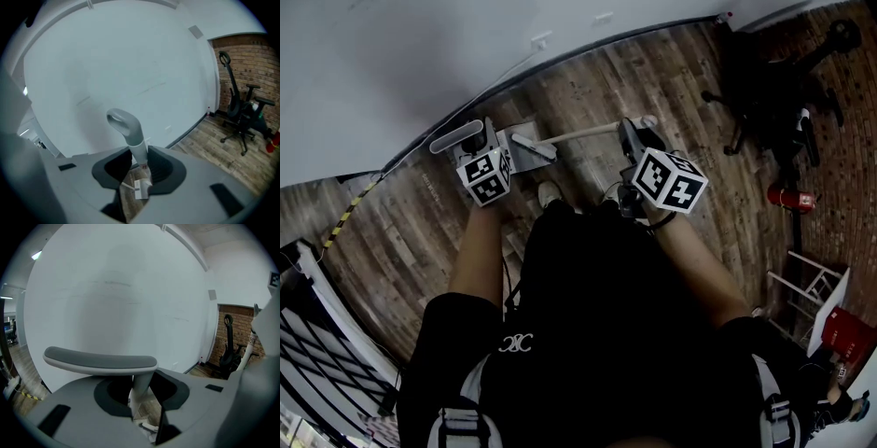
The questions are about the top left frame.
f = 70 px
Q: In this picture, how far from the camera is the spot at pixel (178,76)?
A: 590mm.
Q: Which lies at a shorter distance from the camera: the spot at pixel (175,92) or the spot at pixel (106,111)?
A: The spot at pixel (106,111).
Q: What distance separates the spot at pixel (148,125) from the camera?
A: 636mm.
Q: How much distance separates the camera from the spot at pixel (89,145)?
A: 509mm.
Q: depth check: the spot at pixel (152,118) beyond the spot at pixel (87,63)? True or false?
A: True.
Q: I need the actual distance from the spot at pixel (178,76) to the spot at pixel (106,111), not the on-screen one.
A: 777mm.
